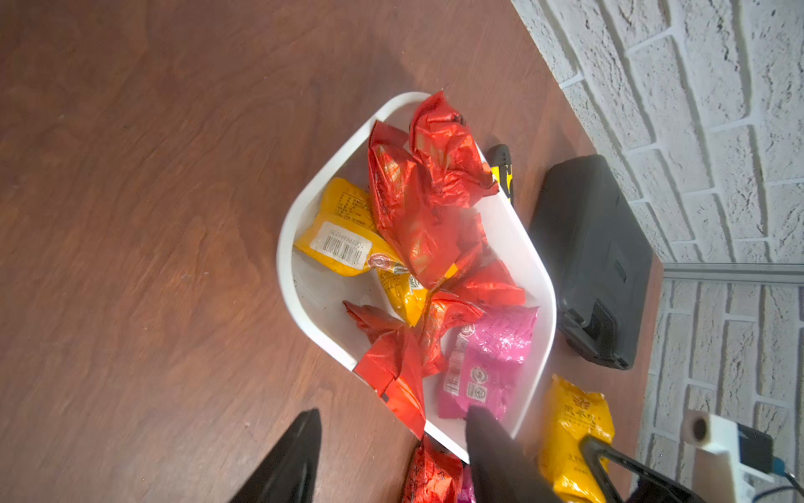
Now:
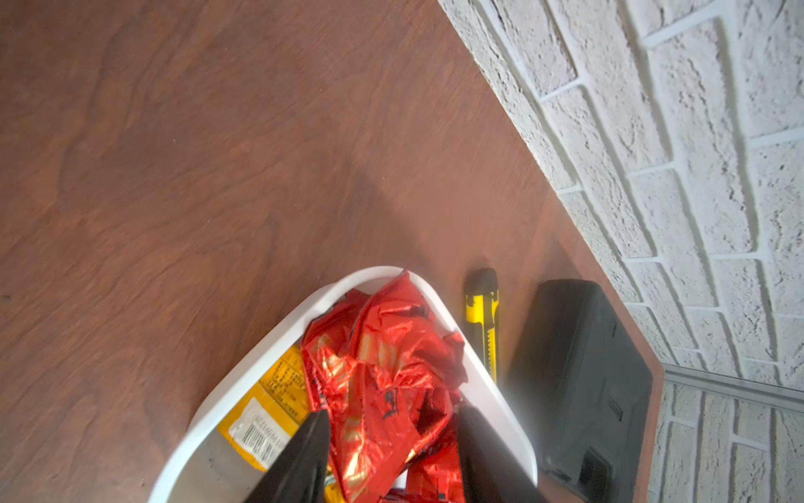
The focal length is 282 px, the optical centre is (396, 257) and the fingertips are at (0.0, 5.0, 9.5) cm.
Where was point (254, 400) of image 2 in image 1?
[326, 222]
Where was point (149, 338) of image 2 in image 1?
[235, 175]
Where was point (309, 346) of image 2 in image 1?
[375, 149]
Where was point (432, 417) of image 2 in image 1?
[468, 245]
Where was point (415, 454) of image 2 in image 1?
[457, 272]
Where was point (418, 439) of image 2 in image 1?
[459, 258]
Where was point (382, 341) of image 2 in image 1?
[431, 143]
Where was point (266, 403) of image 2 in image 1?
[337, 221]
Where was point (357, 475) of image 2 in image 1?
[420, 256]
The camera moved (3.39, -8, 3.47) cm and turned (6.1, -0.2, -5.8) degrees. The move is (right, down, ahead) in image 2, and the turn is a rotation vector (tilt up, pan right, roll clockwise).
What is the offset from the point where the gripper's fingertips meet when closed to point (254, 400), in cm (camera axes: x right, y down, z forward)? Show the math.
Match in image 1: (326, 222)
Lens distortion: small
Without the rotation = (326, 222) rotated by (-6.1, 0.2, 5.8) degrees = (330, 245)
Parallax in y = 245 − 400 = -155 px
Pixels from centre = 245 − 257 = -12 px
Depth = (focal length × move down − pixels from centre × move ahead) ÷ parallax = (282 × (-8) − (-12) × 3.47) ÷ (-155) = (-2256 − (-41.64)) ÷ (-155) = -2214.36 ÷ (-155) = 14.3 cm
Right of the camera ≈ -7.2 cm
Down from the camera ≈ 6.8 cm
Offset = (right, down, depth) − fingertips = (-7.2, 6.8, 14.3) − (0.0, 5.0, 9.5) = (-7.2, 1.8, 4.8) cm
Between the fingers? no
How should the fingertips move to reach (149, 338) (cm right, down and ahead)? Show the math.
Match in image 1: (235, 175)
Lens distortion: small
Without the rotation = (235, 175) rotated by (-6.1, 0.2, 5.8) degrees = (248, 192)
Parallax in y = 192 − 338 = -146 px
Pixels from centre = 192 − 257 = -65 px
Depth = (focal length × move down − pixels from centre × move ahead) ÷ parallax = (282 × (-8) − (-65) × 3.47) ÷ (-146) = (-2256 − (-225.55)) ÷ (-146) = -2030.45 ÷ (-146) = 13.9 cm
Right of the camera ≈ -12.2 cm
Down from the camera ≈ 3.7 cm
Offset = (right, down, depth) − fingertips = (-12.2, 3.7, 13.9) − (0.0, 5.0, 9.5) = (-12.2, -1.3, 4.4) cm
Between the fingers? no
